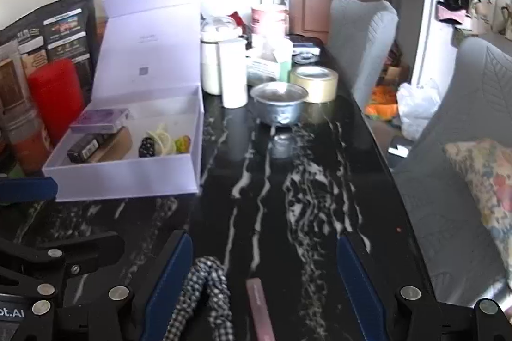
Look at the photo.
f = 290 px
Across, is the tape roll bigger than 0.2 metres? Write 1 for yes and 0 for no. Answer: 0
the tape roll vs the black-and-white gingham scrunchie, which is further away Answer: The tape roll.
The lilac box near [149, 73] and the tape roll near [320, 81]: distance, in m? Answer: 0.336 metres.
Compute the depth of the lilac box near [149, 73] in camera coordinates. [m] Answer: 0.493 metres.
